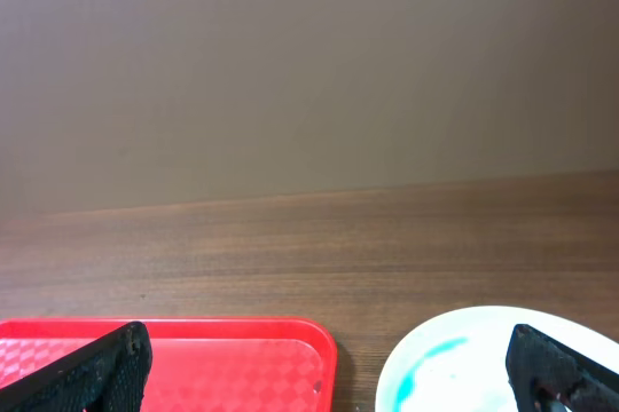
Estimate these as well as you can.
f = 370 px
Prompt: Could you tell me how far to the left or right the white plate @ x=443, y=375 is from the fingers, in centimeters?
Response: Right by 8.5 cm.

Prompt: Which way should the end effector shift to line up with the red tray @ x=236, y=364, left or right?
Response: Left.

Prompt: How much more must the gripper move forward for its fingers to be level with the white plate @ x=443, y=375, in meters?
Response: 0.129 m.

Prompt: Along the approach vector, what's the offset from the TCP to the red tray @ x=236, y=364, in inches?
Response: 6.5 in.

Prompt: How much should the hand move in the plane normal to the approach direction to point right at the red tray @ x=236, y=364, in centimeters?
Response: Left by 8.2 cm, down by 19.0 cm.

